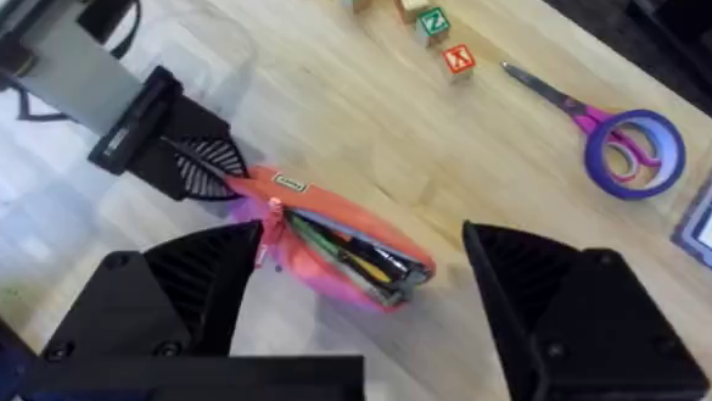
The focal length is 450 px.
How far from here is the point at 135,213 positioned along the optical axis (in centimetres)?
51.1

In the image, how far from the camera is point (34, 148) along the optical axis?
0.53 m

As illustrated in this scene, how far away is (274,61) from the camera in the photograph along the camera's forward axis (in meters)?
0.54

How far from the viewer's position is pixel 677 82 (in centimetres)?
141.7

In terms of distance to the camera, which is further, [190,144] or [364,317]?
[364,317]

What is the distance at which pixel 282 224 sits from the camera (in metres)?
0.43

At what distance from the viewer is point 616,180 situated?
49.5 centimetres

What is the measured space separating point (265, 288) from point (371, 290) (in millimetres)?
137

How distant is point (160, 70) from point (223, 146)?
8.4 cm

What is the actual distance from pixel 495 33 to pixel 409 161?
0.20m

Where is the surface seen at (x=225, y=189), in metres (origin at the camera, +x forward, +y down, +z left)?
(0.435, -0.011, 0.127)

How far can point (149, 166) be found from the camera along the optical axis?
38.9 cm

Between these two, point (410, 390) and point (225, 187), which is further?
point (410, 390)

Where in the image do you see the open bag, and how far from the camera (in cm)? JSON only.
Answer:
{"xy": [328, 265], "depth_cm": 42.7}

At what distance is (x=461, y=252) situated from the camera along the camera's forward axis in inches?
19.52

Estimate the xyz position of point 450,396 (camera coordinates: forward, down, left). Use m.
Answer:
(0.470, 0.205, -0.099)

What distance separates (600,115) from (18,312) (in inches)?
27.15

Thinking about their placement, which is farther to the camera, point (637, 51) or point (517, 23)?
point (637, 51)
